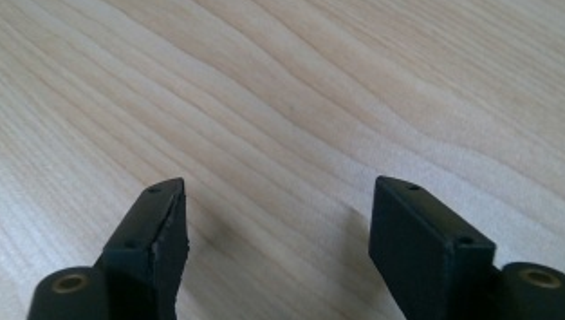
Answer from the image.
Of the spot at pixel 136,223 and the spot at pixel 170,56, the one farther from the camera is the spot at pixel 170,56.
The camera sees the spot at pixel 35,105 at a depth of 12 cm.
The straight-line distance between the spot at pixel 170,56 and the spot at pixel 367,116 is 7 cm.
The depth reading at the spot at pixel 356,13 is 14 cm.
